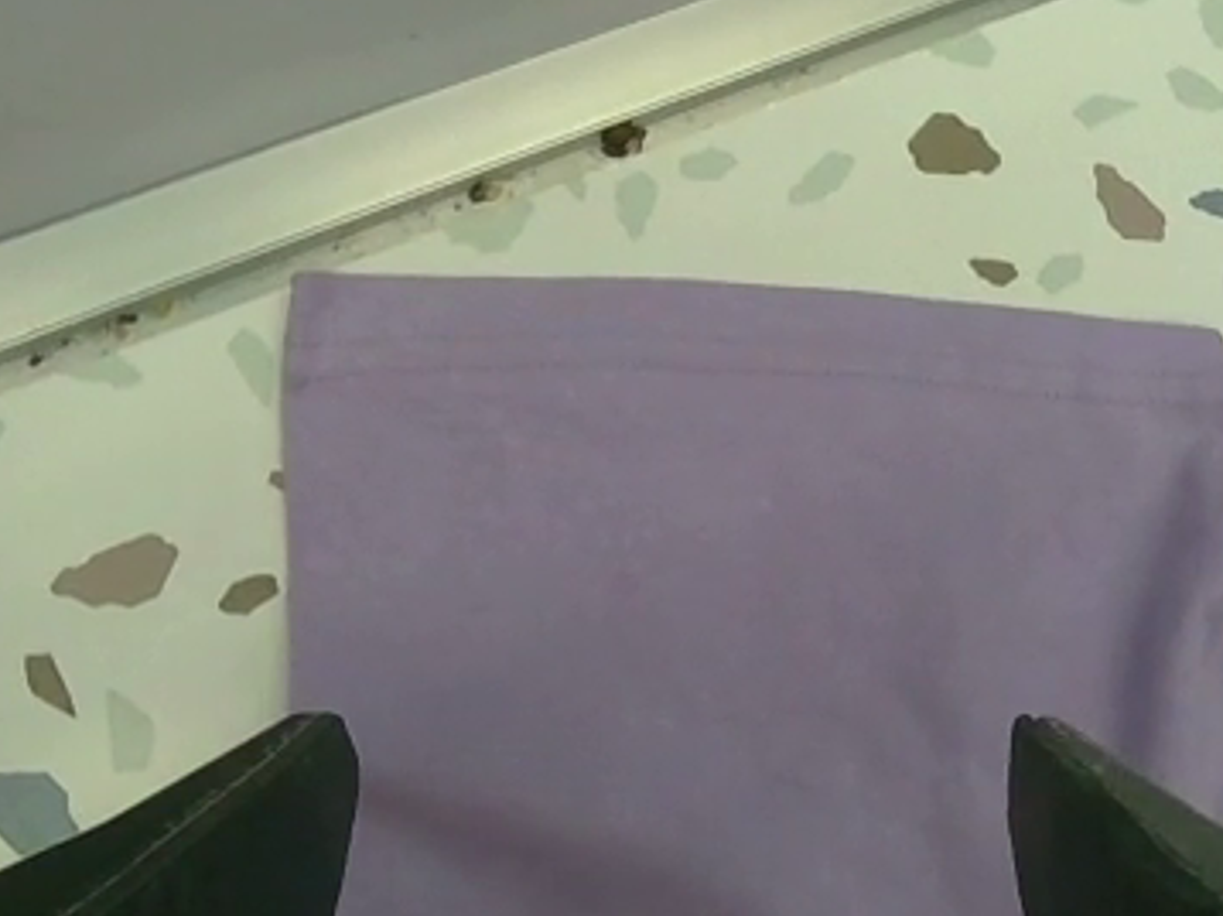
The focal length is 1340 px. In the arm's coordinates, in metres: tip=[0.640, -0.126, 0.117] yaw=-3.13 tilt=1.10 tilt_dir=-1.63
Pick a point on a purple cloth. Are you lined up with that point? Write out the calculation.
Purple cloth: pixel (684, 596)
Spot straight below the gripper: (619, 791)
Gap right in the image ≈ 0.011 m
Gap up in the image ≈ 0.036 m
Image right, in the arm's axes = (cos(yaw), sin(yaw)) = (cos(-3.13), sin(-3.13)) = (-1.000, -0.012)
Image up, in the arm's axes = (-sin(yaw), cos(yaw)) = (0.012, -1.000)
Move = gap right * image right + gap up * image up = 0.011 * (-1.000, -0.012) + 0.036 * (0.012, -1.000) = (-0.011, -0.036) m
Target = tip + move = (0.640, -0.126) + (-0.011, -0.036) = (0.629, -0.162) m
Length of the move = sqrt((-0.011)^2 + (-0.036)^2) = 0.038 m
Lined up (within 0.02 m)? 0.038 >= 0.02, so no
